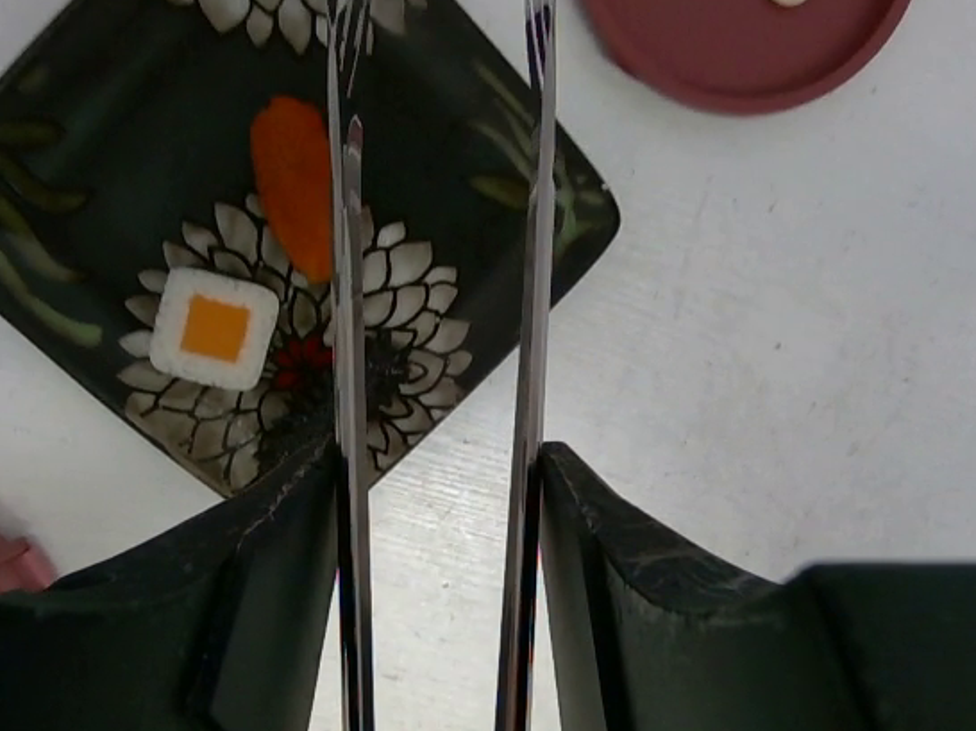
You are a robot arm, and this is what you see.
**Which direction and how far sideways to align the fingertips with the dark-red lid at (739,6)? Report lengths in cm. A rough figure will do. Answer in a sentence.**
The side offset from the fingertips to the dark-red lid at (739,6) works out to 12 cm right.

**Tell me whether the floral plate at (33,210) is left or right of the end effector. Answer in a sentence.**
In the photo, the floral plate at (33,210) is found to the left of the gripper.

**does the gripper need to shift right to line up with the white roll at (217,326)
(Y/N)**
N

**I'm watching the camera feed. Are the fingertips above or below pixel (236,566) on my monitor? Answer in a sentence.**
The fingertips appear above pixel (236,566) in the image.

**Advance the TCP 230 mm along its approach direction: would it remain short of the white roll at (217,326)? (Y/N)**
N

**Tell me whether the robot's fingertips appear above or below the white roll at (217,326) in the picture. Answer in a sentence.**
In the picture, the robot's fingertips are below the white roll at (217,326).

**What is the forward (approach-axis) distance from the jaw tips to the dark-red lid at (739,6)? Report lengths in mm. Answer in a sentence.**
Along the gripper's pointing direction, the dark-red lid at (739,6) lies ahead of the fingertips by 215 mm.

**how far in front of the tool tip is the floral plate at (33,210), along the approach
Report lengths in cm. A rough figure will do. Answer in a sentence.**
Ignoring sideways offset, the floral plate at (33,210) is ahead of the fingertips along the tool axis by 12 cm.

